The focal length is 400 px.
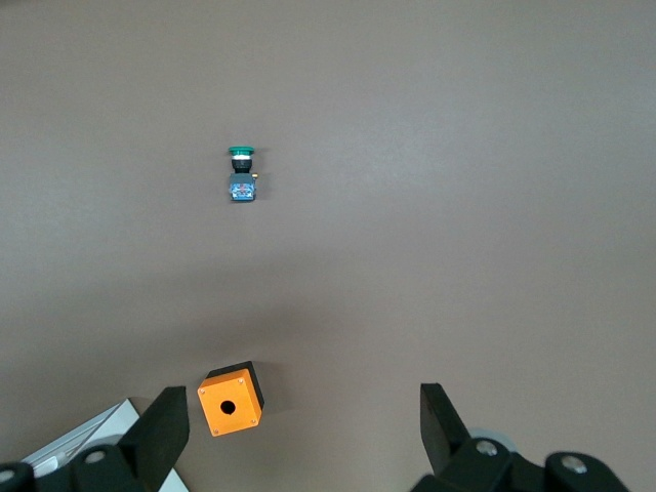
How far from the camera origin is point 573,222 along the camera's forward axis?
612 millimetres

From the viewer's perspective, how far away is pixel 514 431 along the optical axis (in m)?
0.653

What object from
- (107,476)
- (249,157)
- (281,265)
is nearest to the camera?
(107,476)

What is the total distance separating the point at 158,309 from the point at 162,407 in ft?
1.775

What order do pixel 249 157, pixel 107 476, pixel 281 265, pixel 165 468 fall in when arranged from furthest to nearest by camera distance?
pixel 281 265 → pixel 249 157 → pixel 165 468 → pixel 107 476

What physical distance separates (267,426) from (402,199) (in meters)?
0.429

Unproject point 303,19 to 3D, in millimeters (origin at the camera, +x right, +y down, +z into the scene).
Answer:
(-39, -332, 574)

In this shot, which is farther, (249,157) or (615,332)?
(615,332)

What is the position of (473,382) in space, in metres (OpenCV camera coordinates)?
(0.232, 0.220, 0.643)

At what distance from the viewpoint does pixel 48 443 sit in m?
0.651

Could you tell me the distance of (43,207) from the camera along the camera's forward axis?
0.606m

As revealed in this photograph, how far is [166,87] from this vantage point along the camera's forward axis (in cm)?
58.5

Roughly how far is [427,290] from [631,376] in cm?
36.9

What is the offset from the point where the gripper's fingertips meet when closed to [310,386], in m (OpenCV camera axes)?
(-0.022, 0.166, 0.479)

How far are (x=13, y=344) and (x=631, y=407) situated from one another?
101.2 cm

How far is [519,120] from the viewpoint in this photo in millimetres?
593

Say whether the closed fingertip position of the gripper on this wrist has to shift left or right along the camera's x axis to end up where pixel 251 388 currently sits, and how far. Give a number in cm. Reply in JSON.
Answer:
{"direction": "left", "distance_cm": 10.8}

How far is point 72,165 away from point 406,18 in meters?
0.546

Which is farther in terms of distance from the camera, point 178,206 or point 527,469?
point 178,206

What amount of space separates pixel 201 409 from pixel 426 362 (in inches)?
14.79

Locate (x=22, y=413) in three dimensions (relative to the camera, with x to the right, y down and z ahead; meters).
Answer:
(-0.506, 0.272, 0.645)

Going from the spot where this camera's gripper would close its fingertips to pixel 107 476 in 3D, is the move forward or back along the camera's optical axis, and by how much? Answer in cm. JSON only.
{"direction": "back", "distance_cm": 6.8}

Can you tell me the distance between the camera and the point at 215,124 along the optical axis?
0.592 meters

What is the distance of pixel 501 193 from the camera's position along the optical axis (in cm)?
60.6

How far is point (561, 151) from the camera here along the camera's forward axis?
0.599m

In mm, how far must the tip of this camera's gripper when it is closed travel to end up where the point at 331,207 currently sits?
461

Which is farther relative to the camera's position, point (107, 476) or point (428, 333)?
point (428, 333)
